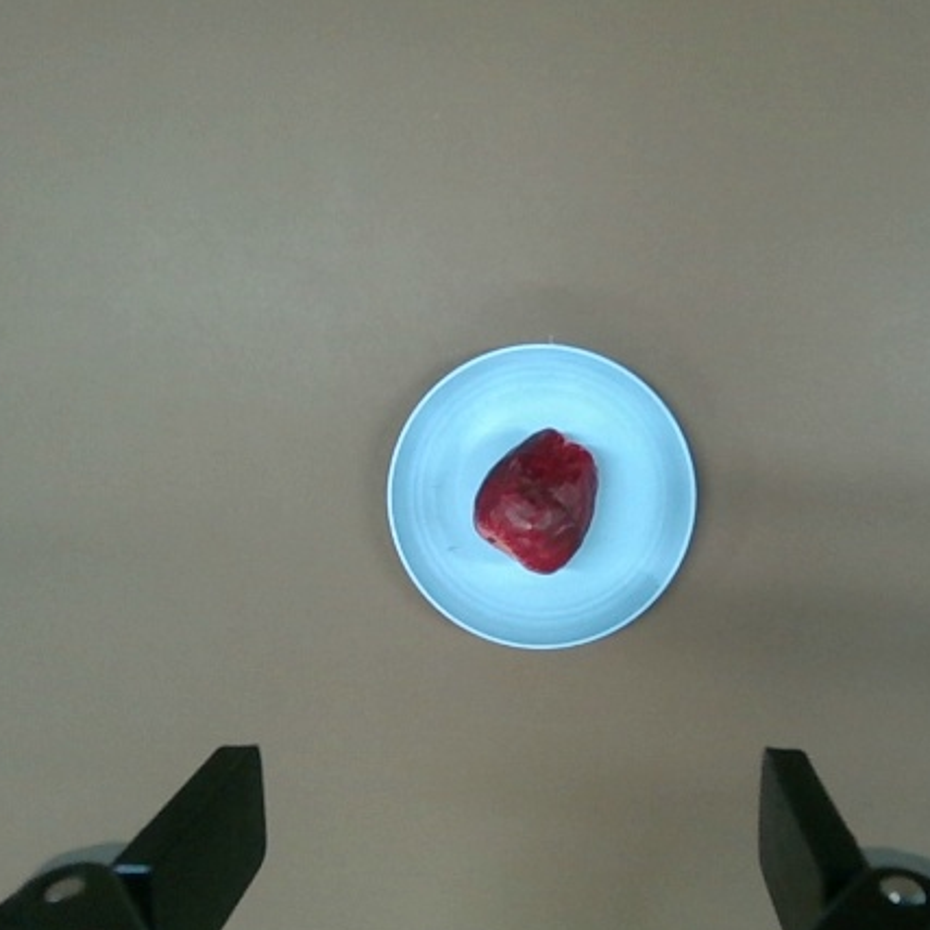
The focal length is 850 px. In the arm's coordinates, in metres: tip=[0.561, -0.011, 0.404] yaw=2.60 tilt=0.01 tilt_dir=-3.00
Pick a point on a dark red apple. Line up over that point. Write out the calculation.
Dark red apple: pixel (536, 502)
Where the gripper would land: (542, 547)
Offset right in the picture: about -0.002 m
Offset up in the picture: about 0.025 m
Picture right, in the arm's axes = (cos(yaw), sin(yaw)) = (cos(2.60), sin(2.60)) = (-0.857, 0.516)
Picture up, in the arm's axes = (-sin(yaw), cos(yaw)) = (-0.516, -0.857)
Move = offset right * picture right + offset up * picture up = -0.002 * (-0.857, 0.516) + 0.025 * (-0.516, -0.857) = (-0.011, -0.022) m
New position = tip + move = (0.561, -0.011) + (-0.011, -0.022) = (0.550, -0.033) m
Length of the move = sqrt((-0.011)^2 + (-0.022)^2) = 0.025 m
Lined up before moving (within 0.02 m)? 0.025 >= 0.02, so no
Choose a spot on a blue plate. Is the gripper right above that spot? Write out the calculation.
Blue plate: pixel (517, 393)
Where the gripper would land: (542, 547)
Offset right in the picture: about -0.016 m
Offset up in the picture: about 0.087 m
Picture right, in the arm's axes = (cos(yaw), sin(yaw)) = (cos(2.60), sin(2.60)) = (-0.857, 0.516)
Picture up, in the arm's axes = (-sin(yaw), cos(yaw)) = (-0.516, -0.857)
Move = offset right * picture right + offset up * picture up = -0.016 * (-0.857, 0.516) + 0.087 * (-0.516, -0.857) = (-0.031, -0.083) m
New position = tip + move = (0.561, -0.011) + (-0.031, -0.083) = (0.530, -0.094) m
Length of the move = sqrt((-0.031)^2 + (-0.083)^2) = 0.089 m
Lined up (within 0.02 m)? 0.089 >= 0.02, so no
